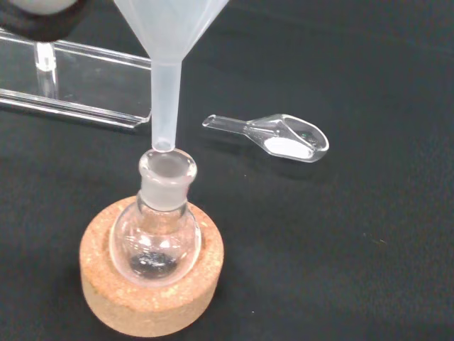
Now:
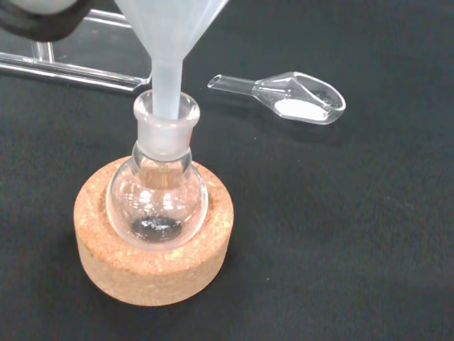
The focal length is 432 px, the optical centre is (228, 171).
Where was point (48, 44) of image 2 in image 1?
[54, 82]
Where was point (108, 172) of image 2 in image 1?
[111, 213]
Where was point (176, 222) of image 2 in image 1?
[172, 260]
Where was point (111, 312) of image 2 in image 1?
out of view
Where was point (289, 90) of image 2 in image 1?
[278, 131]
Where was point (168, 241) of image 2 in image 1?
[164, 278]
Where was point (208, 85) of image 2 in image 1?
[203, 124]
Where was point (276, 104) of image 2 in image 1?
[265, 142]
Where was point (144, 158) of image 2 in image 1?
[145, 207]
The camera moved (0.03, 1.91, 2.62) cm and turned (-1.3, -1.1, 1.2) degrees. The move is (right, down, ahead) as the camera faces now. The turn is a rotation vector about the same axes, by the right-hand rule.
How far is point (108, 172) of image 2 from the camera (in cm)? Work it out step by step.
Match in image 1: (111, 213)
Lens distortion: small
With the camera's turn undone = (111, 213) rotated by (1.3, 1.1, -1.2) degrees = (121, 205)
Shift in y = 205 − 172 = 33 px
Pixels from centre = 205 − 171 = 34 px
Depth = (focal length × move down − pixels from centre × move ahead) ÷ shift = (432 × 1.91 − 34 × 2.62) ÷ 33 = (825.12 − 89.08) ÷ 33 = 736.04 ÷ 33 = 22.3 cm
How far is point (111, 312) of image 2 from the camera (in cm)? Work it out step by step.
Match in image 1: out of view, so can't triangulate
Estimated depth ≈ 20.5 cm
